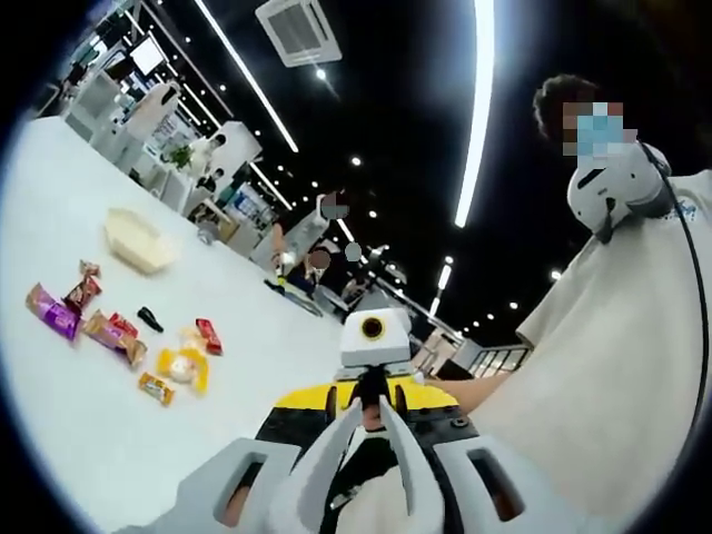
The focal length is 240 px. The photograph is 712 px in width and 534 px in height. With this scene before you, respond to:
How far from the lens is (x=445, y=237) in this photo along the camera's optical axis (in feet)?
12.808

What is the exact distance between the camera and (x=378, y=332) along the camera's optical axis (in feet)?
0.821

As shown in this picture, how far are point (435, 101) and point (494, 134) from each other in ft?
2.245

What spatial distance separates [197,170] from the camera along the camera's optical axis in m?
2.805

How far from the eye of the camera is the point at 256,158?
483.7cm

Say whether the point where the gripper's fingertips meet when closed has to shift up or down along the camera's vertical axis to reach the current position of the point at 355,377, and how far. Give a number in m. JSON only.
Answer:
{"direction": "down", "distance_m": 0.048}

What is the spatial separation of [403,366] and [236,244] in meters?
5.033

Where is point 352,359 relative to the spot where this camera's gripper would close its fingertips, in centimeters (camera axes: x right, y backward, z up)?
(-0.8, -12.1, -4.2)

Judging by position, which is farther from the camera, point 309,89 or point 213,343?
point 309,89

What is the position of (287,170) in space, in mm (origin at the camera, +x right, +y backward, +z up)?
(-1780, -5089, 2507)

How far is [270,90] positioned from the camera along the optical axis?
284.4 cm

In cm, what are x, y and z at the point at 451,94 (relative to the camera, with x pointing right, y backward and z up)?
(86.7, -166.2, 175.3)

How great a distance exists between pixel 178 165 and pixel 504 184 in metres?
3.993

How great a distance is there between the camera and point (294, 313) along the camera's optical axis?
3.480 ft

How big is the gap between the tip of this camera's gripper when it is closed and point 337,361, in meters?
0.776

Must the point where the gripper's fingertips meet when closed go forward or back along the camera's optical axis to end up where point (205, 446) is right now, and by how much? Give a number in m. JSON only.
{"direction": "forward", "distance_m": 0.026}

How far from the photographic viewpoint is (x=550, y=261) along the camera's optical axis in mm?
2524

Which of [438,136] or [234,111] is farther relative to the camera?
[234,111]

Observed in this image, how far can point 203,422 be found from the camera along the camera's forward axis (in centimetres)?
17.9

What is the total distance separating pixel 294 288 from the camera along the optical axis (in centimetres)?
183.3

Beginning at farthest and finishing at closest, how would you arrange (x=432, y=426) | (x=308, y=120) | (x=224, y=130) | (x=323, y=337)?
(x=224, y=130) → (x=308, y=120) → (x=323, y=337) → (x=432, y=426)

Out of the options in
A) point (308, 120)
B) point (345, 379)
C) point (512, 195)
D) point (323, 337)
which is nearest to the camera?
point (345, 379)

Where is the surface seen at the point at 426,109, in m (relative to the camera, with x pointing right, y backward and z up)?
(0.703, -2.022, 1.788)

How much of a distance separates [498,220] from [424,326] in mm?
2208

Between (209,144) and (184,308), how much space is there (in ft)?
13.024

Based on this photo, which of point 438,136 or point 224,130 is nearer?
point 438,136

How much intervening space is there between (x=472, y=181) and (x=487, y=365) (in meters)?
5.421
